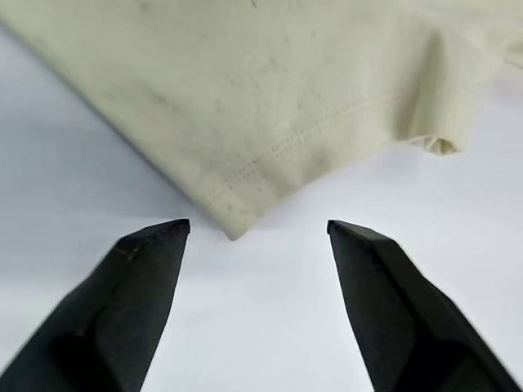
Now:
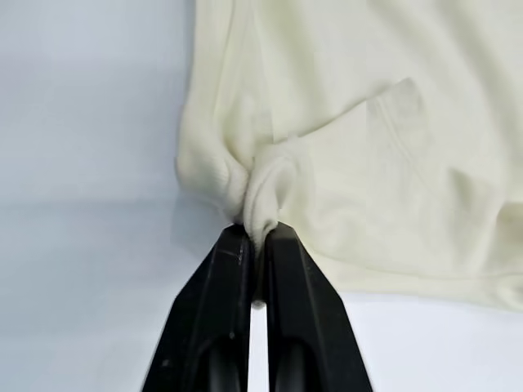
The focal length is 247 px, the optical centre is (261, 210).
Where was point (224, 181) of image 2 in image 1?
moved
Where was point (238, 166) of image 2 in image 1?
moved
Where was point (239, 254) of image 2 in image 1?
on the gripper
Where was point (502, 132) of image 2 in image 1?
out of view
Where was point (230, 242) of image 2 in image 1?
on the gripper
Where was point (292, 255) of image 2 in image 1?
on the gripper
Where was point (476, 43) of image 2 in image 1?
out of view
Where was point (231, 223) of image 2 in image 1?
on the gripper
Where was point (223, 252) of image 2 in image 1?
on the gripper
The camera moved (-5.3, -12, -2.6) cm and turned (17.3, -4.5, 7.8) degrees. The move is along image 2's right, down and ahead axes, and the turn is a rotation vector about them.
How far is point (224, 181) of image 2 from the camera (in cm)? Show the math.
Match in image 1: it moved, so can't triangulate
Estimated depth ≈ 8.1 cm
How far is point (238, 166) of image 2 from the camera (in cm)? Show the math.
Match in image 1: it moved, so can't triangulate
Estimated depth ≈ 8.3 cm
